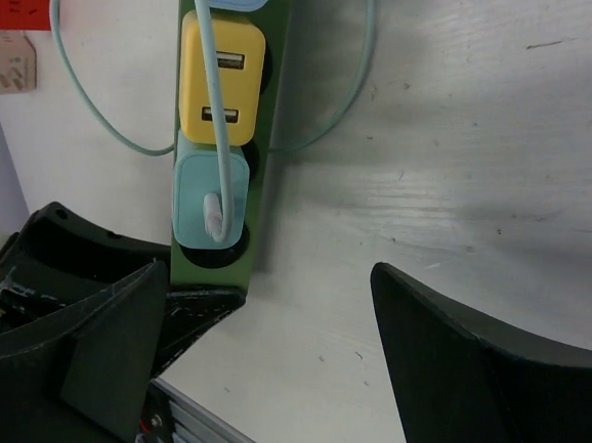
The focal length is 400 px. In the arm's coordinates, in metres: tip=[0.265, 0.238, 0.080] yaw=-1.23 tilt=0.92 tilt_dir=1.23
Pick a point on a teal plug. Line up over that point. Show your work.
Teal plug: pixel (197, 182)
Where the gripper would land: (371, 226)
Gap right in the picture ≈ -0.036 m
Gap up in the picture ≈ 0.029 m
Picture right, in the arm's axes = (cos(yaw), sin(yaw)) = (cos(-1.23), sin(-1.23)) = (0.334, -0.942)
Picture up, in the arm's axes = (-sin(yaw), cos(yaw)) = (0.942, 0.334)
Move = gap right · picture right + gap up · picture up = -0.036 · (0.334, -0.942) + 0.029 · (0.942, 0.334) = (0.015, 0.044) m
Target = tip + move = (0.265, 0.238) + (0.015, 0.044) = (0.280, 0.282) m
Distance to move = √(0.015² + 0.044²) = 0.046 m
Lined up before moving (within 0.02 m)? 0.046 ≥ 0.02, so no
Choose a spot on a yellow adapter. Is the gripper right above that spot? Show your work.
Yellow adapter: pixel (240, 41)
Where the gripper would land: (371, 226)
Gap right in the picture ≈ -0.010 m
Gap up in the picture ≈ 0.079 m
Picture right, in the arm's axes = (cos(yaw), sin(yaw)) = (cos(-1.23), sin(-1.23)) = (0.334, -0.942)
Picture up, in the arm's axes = (-sin(yaw), cos(yaw)) = (0.942, 0.334)
Move = gap right · picture right + gap up · picture up = -0.010 · (0.334, -0.942) + 0.079 · (0.942, 0.334) = (0.071, 0.036) m
Target = tip + move = (0.265, 0.238) + (0.071, 0.036) = (0.336, 0.274) m
Distance to move = √(0.071² + 0.036²) = 0.080 m
Lined up (within 0.02 m)? 0.080 ≥ 0.02, so no
